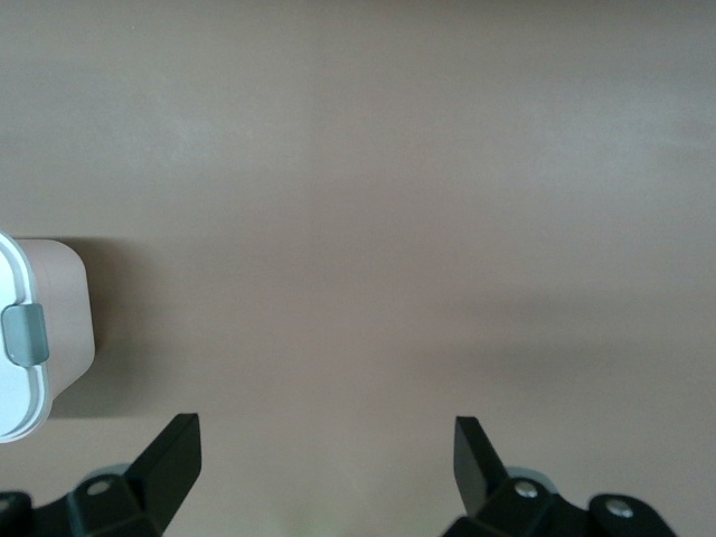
Operator: distance camera the spot at (451,187)
[cm] Roughly is fine. Format: JSON
Robot: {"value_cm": 58}
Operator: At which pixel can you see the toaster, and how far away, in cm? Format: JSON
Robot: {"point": null, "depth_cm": null}
Operator: Can you see the table? Format: JSON
Robot: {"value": true}
